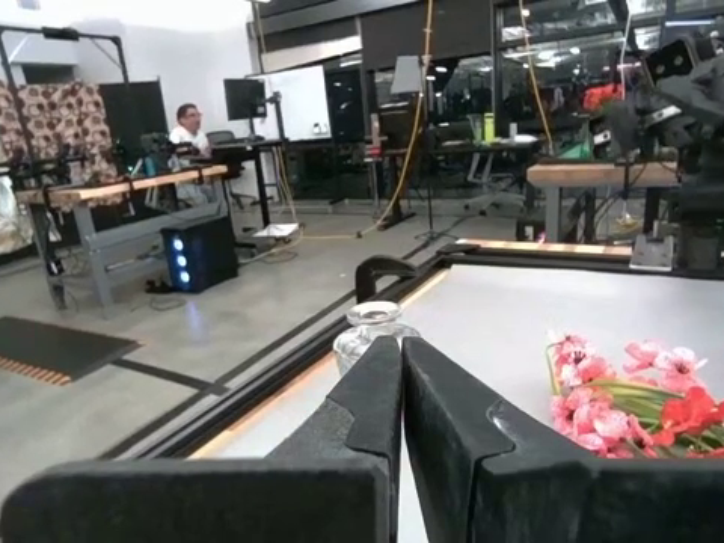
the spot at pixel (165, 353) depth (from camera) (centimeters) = 268.0
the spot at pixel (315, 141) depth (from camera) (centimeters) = 490.9
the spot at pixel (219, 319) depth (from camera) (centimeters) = 308.0
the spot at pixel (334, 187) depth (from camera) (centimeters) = 539.8
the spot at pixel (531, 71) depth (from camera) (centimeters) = 435.9
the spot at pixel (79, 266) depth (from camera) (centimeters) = 354.8
